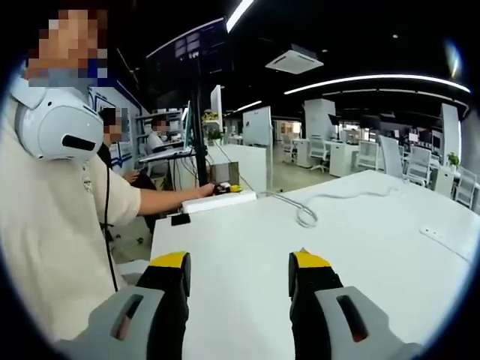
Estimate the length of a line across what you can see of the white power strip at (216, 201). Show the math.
Real span: about 22.4 cm
Endpoints: (183, 208), (256, 194)
Apparent span = sqrt((256 - 183)^2 + (208 - 194)^2) = 74 px
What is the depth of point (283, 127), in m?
5.065
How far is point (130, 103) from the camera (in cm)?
298.5
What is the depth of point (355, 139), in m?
4.116
